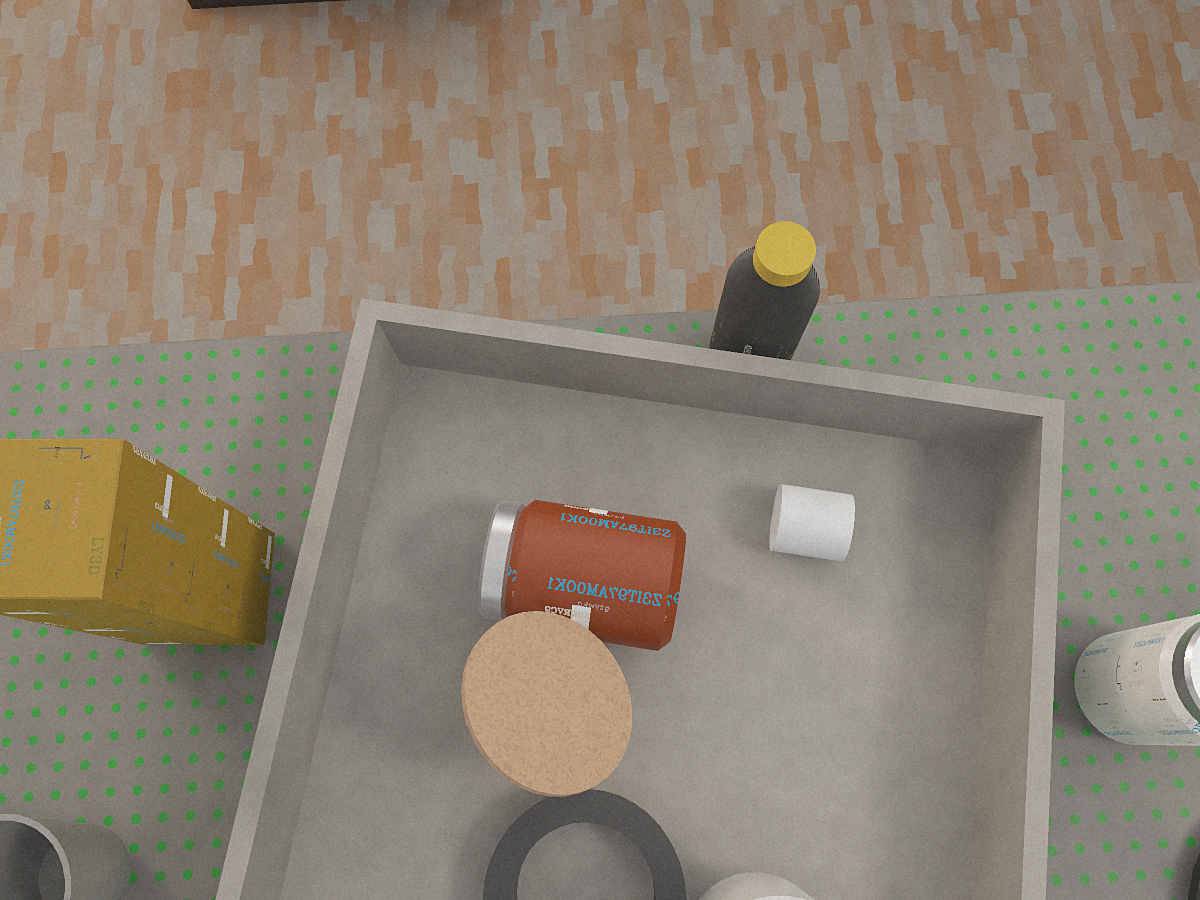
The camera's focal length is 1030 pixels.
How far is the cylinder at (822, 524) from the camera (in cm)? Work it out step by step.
True span ~ 4.6 cm
Opposite edges: (772, 516), (852, 529)
Span in the image = sqrt((852 - 772)**2 + (529 - 516)**2) = 81 px
Distance from the camera = focal length * true span / span in the image = 1030 * 4.6 / 81 = 58.5 cm
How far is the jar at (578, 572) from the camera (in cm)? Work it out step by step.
True span ~ 10.6 cm
Opposite edges: (482, 557), (679, 588)
Span in the image = sqrt((679 - 482)**2 + (588 - 557)**2) = 199 px
Distance from the camera = focal length * true span / span in the image = 1030 * 10.6 / 199 = 54.9 cm
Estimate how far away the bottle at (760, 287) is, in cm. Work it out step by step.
True span ~ 5.0 cm
Opposite edges: (726, 279), (817, 302)
Span in the image = sqrt((817 - 726)**2 + (302 - 279)**2) = 94 px
Distance from the camera = focal length * true span / span in the image = 1030 * 5.0 / 94 = 54.8 cm
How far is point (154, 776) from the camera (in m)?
0.591
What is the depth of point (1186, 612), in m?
0.610
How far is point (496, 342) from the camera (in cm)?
59.1
